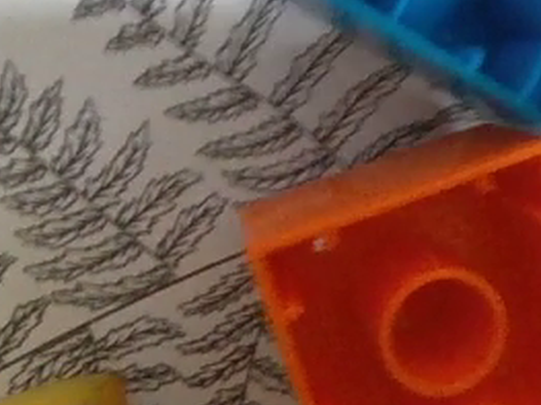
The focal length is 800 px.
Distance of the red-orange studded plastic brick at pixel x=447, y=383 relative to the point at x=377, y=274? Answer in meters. 0.013m
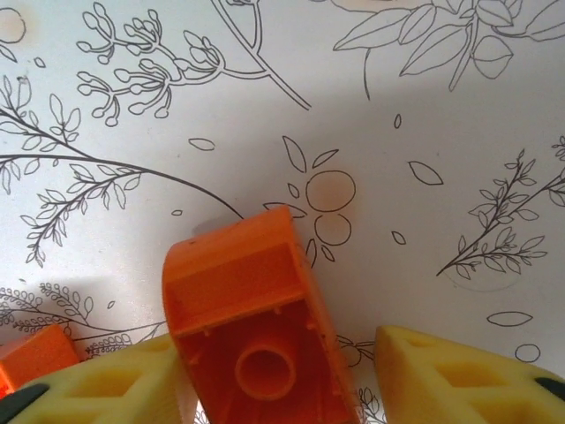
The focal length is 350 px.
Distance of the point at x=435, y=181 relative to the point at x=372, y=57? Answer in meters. 0.034m
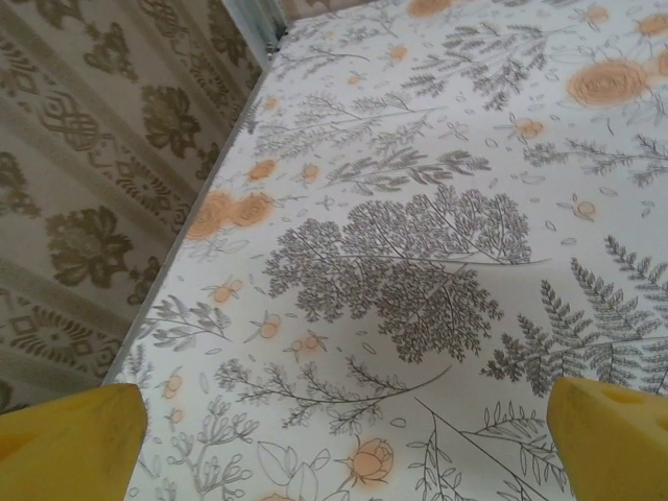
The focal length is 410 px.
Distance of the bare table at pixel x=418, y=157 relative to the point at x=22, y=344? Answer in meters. 0.299m
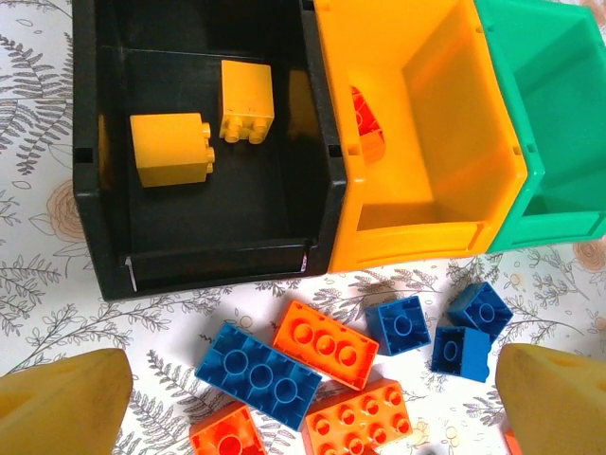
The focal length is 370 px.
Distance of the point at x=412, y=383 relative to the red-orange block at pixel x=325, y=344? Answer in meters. 0.071m
